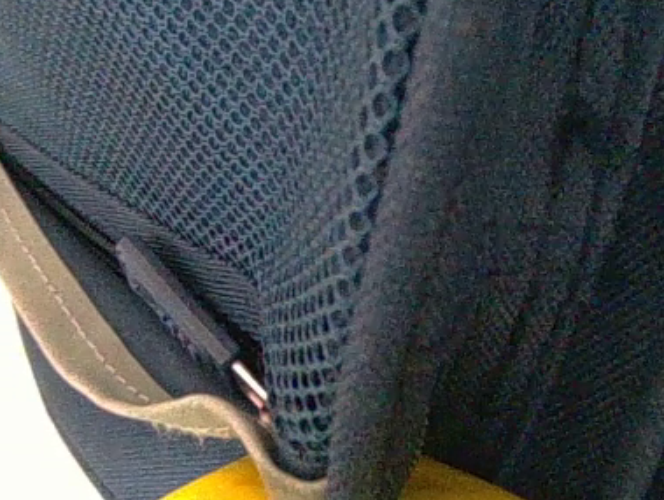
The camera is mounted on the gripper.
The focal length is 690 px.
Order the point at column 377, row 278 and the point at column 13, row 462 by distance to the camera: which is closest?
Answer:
the point at column 377, row 278
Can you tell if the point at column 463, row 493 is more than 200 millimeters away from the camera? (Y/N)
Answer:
N
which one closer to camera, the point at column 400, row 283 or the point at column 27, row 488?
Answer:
the point at column 400, row 283
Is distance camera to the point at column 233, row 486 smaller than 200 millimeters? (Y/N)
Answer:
Y
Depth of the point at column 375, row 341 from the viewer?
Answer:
62 millimeters
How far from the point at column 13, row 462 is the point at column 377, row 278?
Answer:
699 millimeters
